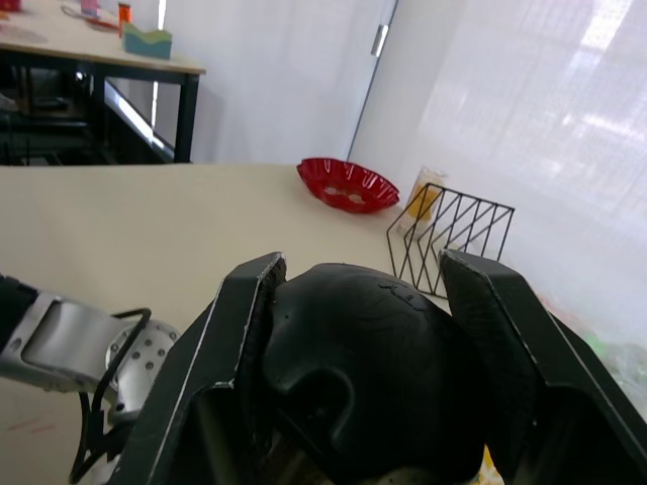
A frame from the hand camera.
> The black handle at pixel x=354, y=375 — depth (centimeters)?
about 6.3 cm
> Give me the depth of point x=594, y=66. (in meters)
about 0.778 m
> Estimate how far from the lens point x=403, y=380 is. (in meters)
about 0.064 m
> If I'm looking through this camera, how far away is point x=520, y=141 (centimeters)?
about 89.9 cm
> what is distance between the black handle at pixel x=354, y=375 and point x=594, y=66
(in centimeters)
about 96.5 cm
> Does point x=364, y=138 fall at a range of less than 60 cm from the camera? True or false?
false
